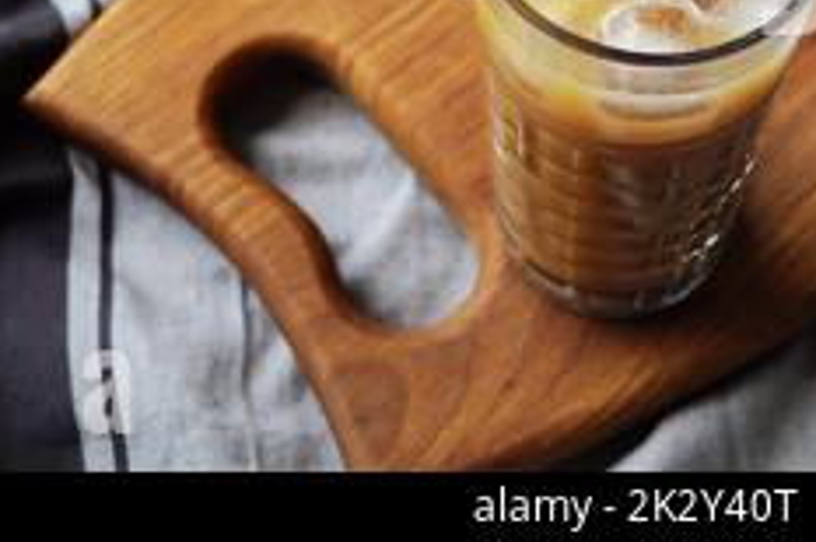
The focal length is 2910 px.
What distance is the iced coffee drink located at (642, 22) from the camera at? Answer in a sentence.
I'd say 669 millimeters.
